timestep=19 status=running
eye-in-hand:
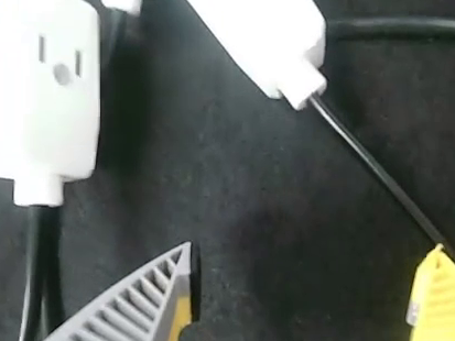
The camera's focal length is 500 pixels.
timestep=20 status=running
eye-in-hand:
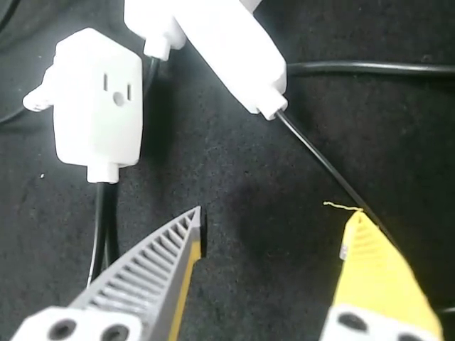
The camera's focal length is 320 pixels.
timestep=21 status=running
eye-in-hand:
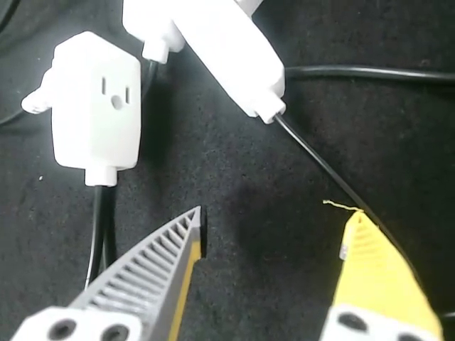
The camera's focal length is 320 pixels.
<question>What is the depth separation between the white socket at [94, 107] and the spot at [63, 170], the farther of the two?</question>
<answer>4.4 cm.</answer>
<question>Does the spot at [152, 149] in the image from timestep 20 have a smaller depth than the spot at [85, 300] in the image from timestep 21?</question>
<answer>No.</answer>
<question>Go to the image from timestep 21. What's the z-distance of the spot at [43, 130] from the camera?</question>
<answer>16.9 cm.</answer>
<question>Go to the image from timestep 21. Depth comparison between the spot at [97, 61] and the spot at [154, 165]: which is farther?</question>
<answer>The spot at [154, 165].</answer>
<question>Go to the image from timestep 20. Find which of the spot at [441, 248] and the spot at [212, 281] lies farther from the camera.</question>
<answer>The spot at [212, 281].</answer>
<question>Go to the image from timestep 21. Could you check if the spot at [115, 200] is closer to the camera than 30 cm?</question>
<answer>Yes.</answer>
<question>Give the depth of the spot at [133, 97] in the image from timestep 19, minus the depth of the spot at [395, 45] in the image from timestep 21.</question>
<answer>2.5 cm.</answer>
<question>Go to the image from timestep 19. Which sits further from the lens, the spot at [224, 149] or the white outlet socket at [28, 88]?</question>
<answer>The spot at [224, 149].</answer>
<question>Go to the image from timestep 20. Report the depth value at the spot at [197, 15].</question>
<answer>11.8 cm.</answer>
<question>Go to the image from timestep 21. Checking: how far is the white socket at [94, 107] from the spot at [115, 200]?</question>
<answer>5.1 cm.</answer>
